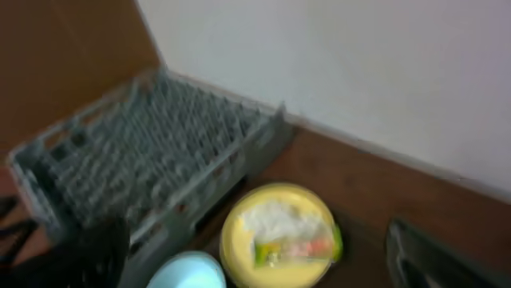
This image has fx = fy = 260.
(1) Which direction, left or right, aligns the end effector with the plate @ (239,239)?
A) right
B) left
Solution: B
(2) In the wrist image, what vertical offset does the plate @ (239,239) have from the end effector's pointing axis?
A) down by 27 centimetres
B) up by 27 centimetres
Solution: A
(3) how far forward must the claw go to be level with the plate @ (239,239)
A) 6 centimetres
B) 10 centimetres
C) 27 centimetres
D) 16 centimetres
Solution: C
